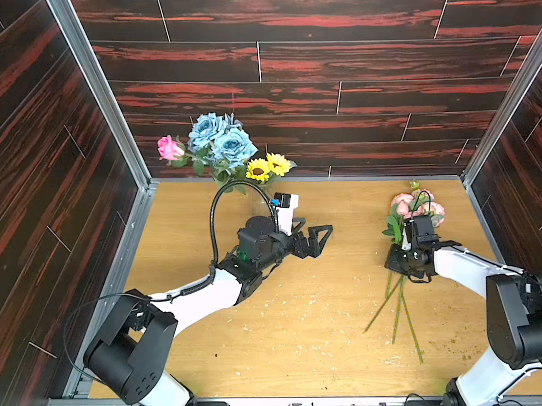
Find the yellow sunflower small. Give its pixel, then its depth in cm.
(279, 164), 96.2 cm
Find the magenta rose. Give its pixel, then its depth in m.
(169, 149), 0.744 m
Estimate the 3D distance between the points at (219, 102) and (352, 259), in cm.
61.7
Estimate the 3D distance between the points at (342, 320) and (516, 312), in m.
0.479
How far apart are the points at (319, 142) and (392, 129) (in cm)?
23.5
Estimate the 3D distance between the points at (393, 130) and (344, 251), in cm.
41.9
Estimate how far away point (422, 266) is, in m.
0.733
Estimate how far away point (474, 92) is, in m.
0.987
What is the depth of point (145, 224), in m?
1.109
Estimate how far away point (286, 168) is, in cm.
95.1
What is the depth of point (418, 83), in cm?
95.9
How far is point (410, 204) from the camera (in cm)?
108.2
